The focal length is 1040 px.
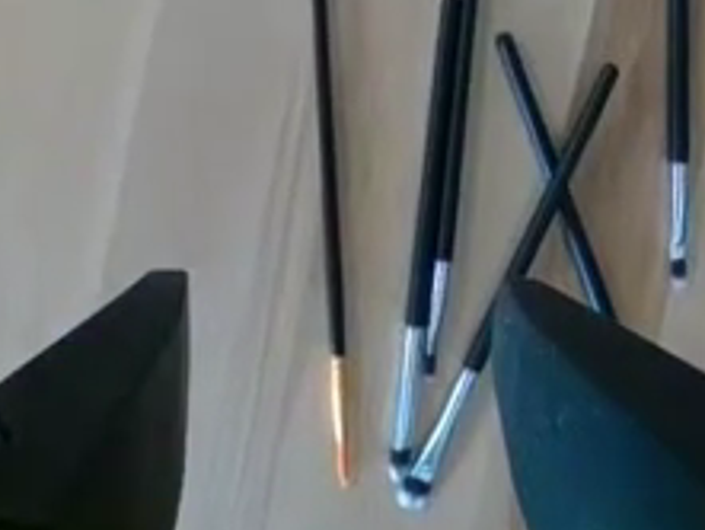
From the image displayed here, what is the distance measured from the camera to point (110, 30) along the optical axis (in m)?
0.316

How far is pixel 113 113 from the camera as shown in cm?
32.1

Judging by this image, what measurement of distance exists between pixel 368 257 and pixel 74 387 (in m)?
0.256

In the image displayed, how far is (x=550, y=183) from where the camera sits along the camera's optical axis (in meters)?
0.327

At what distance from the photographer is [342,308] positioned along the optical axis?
33.2cm

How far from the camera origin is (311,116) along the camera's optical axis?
323mm

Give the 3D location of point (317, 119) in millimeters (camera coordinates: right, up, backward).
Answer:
(-12, 46, -324)

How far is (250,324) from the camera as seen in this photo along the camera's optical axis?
1.096 feet

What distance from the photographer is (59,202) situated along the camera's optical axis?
0.325 meters

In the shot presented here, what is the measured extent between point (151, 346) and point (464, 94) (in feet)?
0.819

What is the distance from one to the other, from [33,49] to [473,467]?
0.638 ft

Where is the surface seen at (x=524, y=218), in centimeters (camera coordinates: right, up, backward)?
(5.3, 1.5, -33.2)

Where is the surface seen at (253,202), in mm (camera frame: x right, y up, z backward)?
(-32, 20, -327)

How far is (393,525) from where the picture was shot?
0.348 metres

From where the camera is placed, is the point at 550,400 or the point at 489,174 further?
the point at 489,174

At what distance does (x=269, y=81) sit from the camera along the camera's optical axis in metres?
0.321

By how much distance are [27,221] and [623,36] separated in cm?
19.7

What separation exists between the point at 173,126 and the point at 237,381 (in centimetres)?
8.5

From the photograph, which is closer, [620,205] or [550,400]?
[550,400]

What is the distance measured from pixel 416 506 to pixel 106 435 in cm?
28.5
